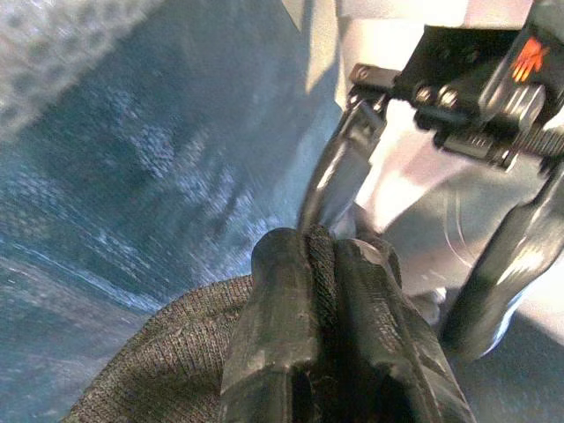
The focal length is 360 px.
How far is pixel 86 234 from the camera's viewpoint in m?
0.162

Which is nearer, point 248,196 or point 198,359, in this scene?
point 198,359

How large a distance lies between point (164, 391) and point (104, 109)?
109mm

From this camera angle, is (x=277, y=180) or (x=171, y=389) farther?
(x=277, y=180)

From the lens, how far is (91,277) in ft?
0.568

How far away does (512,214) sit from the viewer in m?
0.118

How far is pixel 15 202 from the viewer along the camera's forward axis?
5.05 inches

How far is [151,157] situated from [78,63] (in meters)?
0.066

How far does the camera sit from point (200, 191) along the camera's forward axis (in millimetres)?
222

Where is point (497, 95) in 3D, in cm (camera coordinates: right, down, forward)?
(6.7, -3.7, 11.2)

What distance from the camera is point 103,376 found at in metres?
0.090

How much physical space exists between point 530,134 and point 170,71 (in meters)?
0.150

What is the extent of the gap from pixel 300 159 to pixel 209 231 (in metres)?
0.121

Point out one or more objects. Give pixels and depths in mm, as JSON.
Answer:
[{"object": "grey knit cloth", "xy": [168, 370], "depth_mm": 90}]

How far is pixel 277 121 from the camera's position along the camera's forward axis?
27.4 cm

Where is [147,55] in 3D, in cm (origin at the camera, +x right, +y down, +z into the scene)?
(-5.6, -6.5, 15.0)

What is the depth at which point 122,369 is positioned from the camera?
89 millimetres

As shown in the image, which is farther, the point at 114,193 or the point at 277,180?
the point at 277,180
